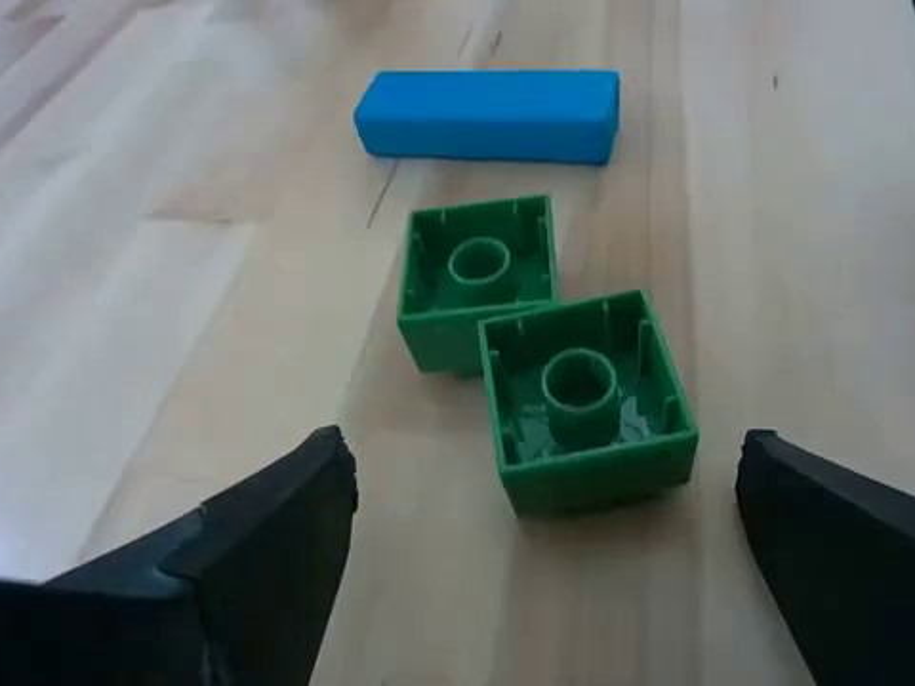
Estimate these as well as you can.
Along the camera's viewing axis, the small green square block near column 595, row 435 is 0.11 m out.
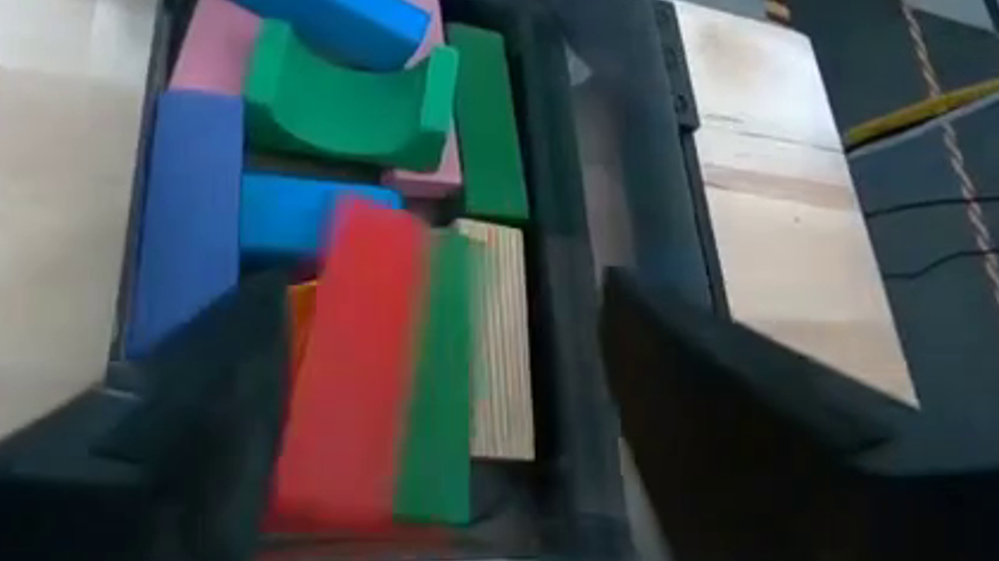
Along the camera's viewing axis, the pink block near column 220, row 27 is 0.23 m out.
